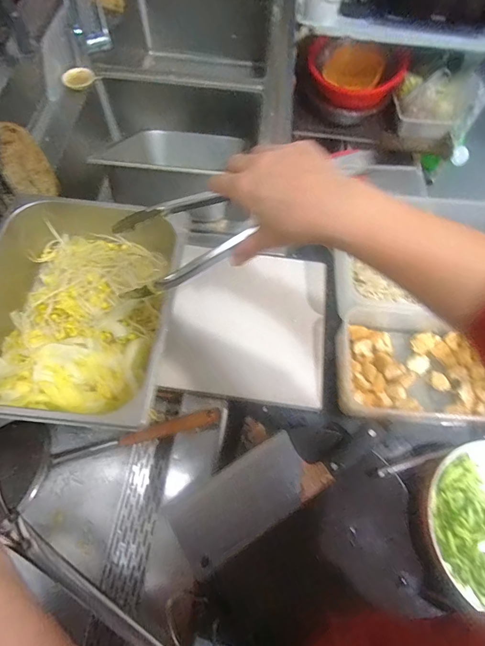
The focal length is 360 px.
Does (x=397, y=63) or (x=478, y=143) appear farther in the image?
(x=478, y=143)

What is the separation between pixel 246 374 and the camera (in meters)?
0.55

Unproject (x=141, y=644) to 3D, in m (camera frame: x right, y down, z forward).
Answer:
(-0.110, 0.353, 0.399)

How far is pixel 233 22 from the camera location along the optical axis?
1122 mm

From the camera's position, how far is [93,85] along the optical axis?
0.85 meters

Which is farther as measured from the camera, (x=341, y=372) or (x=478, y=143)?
(x=478, y=143)

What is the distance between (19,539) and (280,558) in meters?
0.30

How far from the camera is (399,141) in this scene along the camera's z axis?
1.50 meters

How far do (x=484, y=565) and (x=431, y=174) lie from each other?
1.63m

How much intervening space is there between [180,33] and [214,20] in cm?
11.3

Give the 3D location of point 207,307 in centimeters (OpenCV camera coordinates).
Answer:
(-5.7, -2.5, 58.8)

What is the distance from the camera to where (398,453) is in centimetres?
52.4

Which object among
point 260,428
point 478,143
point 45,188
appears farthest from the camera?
point 478,143

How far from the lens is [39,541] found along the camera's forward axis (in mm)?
425

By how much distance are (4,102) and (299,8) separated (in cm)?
97.5

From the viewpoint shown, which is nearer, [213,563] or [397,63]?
[213,563]

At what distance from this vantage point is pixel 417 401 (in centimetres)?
53.9

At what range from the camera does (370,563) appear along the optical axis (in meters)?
0.44

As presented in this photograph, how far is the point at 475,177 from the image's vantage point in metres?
1.69

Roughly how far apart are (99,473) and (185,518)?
6.88 inches

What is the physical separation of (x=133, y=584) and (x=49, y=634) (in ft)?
0.88

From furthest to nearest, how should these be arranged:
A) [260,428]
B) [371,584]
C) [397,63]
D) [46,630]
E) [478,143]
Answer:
1. [478,143]
2. [397,63]
3. [260,428]
4. [371,584]
5. [46,630]

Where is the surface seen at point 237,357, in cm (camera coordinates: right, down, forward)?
(-0.8, 5.3, 56.0)
